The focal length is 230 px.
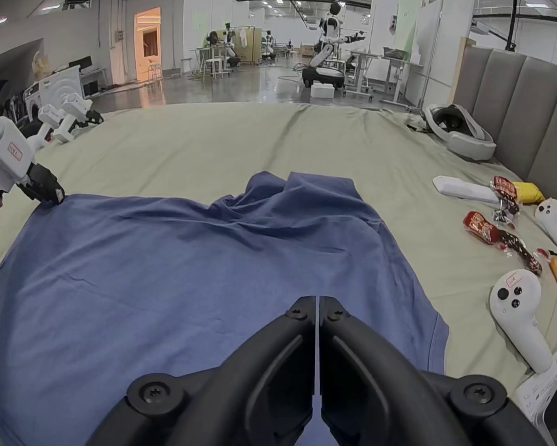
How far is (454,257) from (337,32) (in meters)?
4.001

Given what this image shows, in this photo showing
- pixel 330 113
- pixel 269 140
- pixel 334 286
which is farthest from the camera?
pixel 330 113

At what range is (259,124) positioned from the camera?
1.916 feet

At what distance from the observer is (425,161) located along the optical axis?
43.1 centimetres

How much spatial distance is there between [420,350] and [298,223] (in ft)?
0.629

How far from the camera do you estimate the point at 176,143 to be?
1.636ft

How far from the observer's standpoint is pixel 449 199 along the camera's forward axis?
329 mm

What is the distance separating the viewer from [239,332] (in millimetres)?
195

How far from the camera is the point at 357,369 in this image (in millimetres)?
63

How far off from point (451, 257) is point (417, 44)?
3.753 meters

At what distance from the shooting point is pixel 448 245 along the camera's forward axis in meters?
0.255

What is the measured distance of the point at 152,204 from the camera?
322 mm

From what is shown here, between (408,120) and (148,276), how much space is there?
0.807 m

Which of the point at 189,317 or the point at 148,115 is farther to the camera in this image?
the point at 148,115

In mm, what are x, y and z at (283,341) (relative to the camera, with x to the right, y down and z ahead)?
(1, 42, 76)

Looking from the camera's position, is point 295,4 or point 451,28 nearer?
point 451,28

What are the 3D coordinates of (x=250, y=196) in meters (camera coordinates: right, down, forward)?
(-0.037, -0.034, 0.304)

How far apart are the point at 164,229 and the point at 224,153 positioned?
224 mm

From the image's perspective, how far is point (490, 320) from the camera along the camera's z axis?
16.9 centimetres

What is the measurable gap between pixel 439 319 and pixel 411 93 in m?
4.002

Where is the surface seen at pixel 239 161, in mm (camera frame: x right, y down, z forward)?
(-75, -114, 423)

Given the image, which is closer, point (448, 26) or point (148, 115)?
point (148, 115)

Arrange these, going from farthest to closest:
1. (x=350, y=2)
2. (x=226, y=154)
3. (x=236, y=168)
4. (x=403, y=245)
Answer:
(x=350, y=2) > (x=226, y=154) > (x=236, y=168) > (x=403, y=245)
